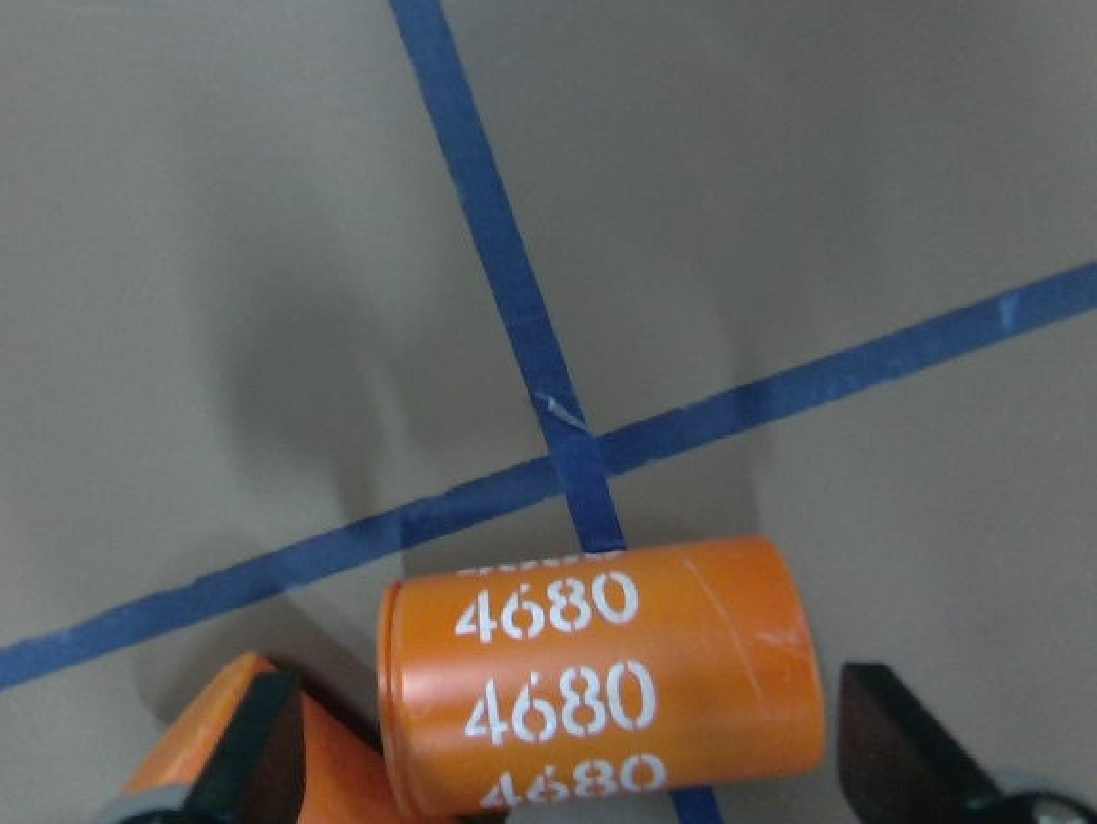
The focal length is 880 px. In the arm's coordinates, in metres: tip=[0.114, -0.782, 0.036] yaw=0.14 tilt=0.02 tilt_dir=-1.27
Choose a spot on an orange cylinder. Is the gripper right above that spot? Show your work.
Orange cylinder: at (644, 671)
Going straight down, the gripper lands at: (563, 687)
Offset right in the image ≈ 0.015 m
Offset up in the image ≈ 0.003 m
Image right, in the arm's axes = (cos(yaw), sin(yaw)) = (cos(0.14), sin(0.14)) = (0.990, 0.140)
Image up, in the arm's axes = (-sin(yaw), cos(yaw)) = (-0.140, 0.990)
Move = offset right × image right + offset up × image up = 0.015 × (0.990, 0.140) + 0.003 × (-0.140, 0.990) = (0.014, 0.005) m
Target = tip + move = (0.114, -0.782) + (0.014, 0.005) = (0.128, -0.777) m
Distance to move = √(0.014² + 0.005²) = 0.015 m
Lined up (within 0.02 m)? 0.015 < 0.02, so yes
